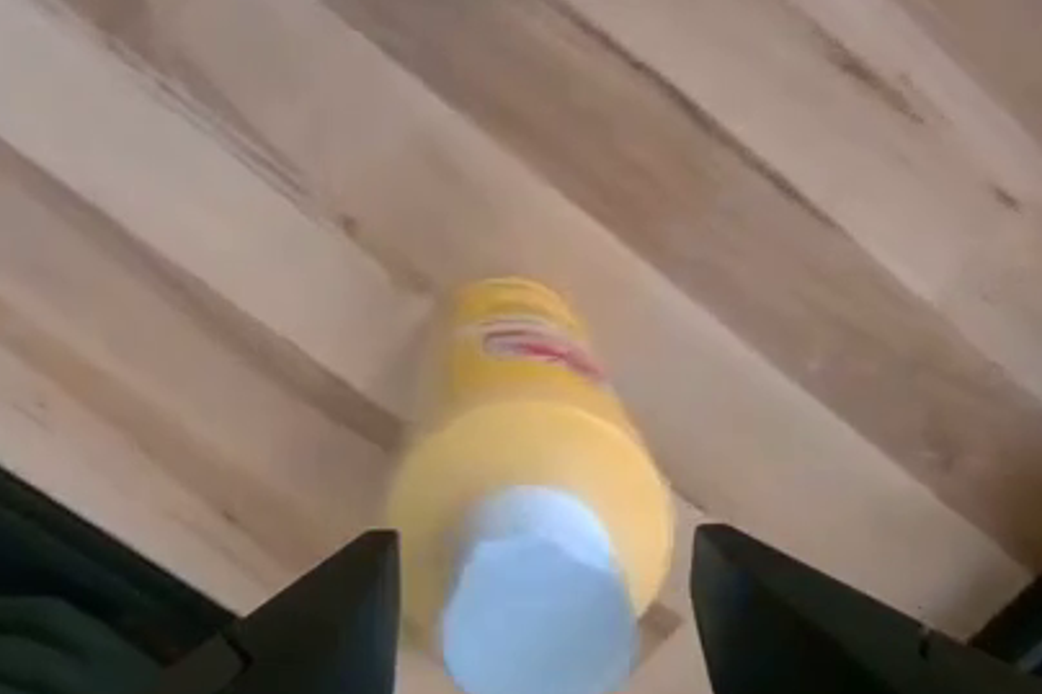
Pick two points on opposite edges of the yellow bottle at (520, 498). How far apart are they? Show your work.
Real span ≈ 4.4 cm
Edge pixels: (404, 459), (670, 549)
Span in pixels = √((670 - 404)² + (549 - 459)²) = 281 px
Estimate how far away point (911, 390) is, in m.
0.272
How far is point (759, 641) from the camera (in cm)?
8.6
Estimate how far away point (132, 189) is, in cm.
25.3
